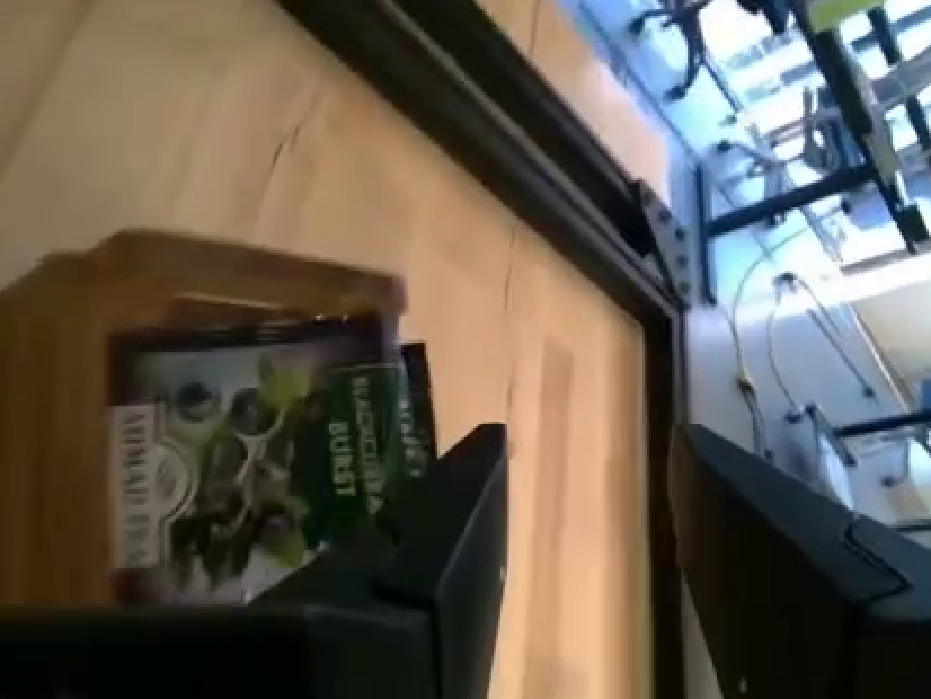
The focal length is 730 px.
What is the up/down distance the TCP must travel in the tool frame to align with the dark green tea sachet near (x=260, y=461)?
1.5 centimeters down.
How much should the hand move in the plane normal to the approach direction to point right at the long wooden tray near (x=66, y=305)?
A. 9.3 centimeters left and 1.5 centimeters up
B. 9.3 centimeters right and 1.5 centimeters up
A. 9.3 centimeters left and 1.5 centimeters up
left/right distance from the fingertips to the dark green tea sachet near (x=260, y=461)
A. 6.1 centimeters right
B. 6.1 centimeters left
B. 6.1 centimeters left
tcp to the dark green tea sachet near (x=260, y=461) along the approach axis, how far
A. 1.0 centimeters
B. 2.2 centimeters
B. 2.2 centimeters
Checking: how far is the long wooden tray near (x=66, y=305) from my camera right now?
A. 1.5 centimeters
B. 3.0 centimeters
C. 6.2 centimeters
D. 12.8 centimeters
D. 12.8 centimeters
